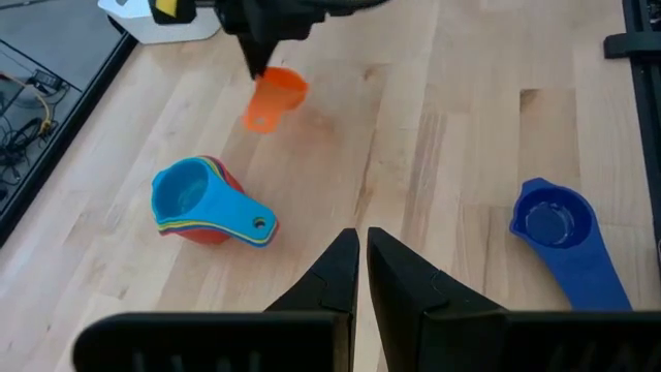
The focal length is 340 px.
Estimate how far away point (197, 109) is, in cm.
47.3
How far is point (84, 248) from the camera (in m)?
0.412
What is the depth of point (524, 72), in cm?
34.2
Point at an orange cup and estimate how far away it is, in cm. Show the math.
Location: (281, 91)
Edges: (256, 85), (283, 111)
Size in the image = sqrt((283 - 256)^2 + (111 - 85)^2) = 37 px
Physical size: about 4.2 cm
Depth = focal length * physical size / size in the image = 340 * 4.2 / 37 = 38.6 cm
